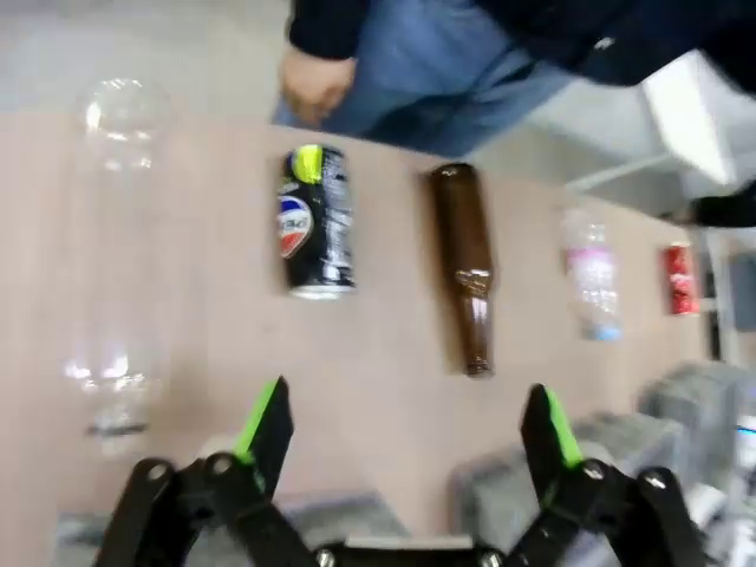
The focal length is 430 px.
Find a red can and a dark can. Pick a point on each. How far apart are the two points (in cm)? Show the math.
Red can: pixel (676, 280), depth: about 61.7 cm
Dark can: pixel (317, 220), depth: about 30.9 cm
Offset in the image plane: about 56.2 cm
Depth offset = 61.7 - 30.9 = 30.8 cm
Total distance = sqrt(offset in the image plane^2 + depth offset^2) = sqrt(56.2^2 + 30.8^2) = 64.1 cm
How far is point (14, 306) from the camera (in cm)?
23.1
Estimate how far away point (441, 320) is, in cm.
40.1
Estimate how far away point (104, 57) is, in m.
1.070
